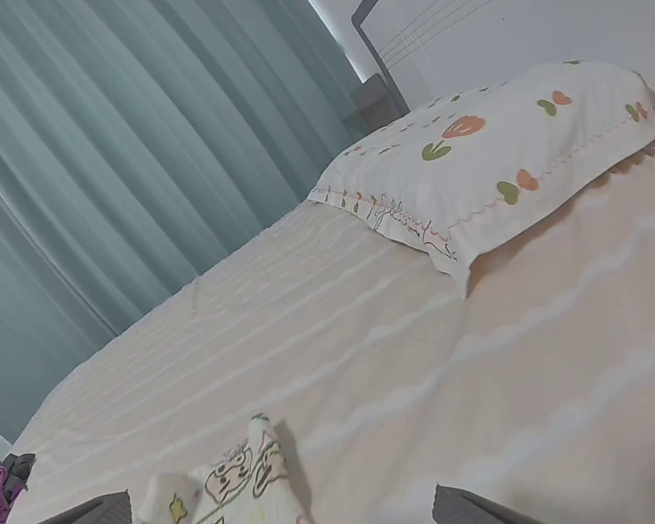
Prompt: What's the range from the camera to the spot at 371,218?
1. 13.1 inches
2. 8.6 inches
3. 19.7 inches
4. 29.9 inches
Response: 3.

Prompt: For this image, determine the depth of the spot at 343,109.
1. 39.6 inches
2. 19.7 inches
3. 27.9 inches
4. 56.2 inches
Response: 4.

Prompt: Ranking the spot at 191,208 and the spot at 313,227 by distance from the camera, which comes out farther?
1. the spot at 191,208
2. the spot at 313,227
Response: 1.

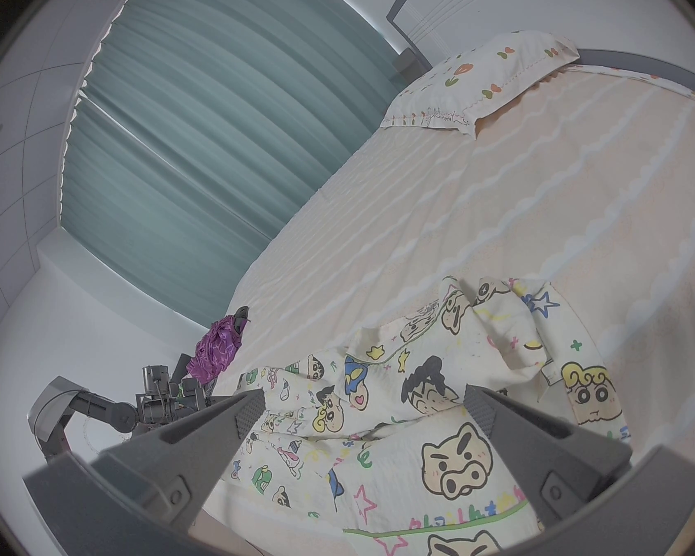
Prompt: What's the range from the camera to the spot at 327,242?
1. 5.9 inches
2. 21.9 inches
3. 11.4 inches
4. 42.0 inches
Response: 2.

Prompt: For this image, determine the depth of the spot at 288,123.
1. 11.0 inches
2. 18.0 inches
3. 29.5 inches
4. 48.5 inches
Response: 4.

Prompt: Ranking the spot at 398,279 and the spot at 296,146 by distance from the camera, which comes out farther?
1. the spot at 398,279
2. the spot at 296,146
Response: 2.

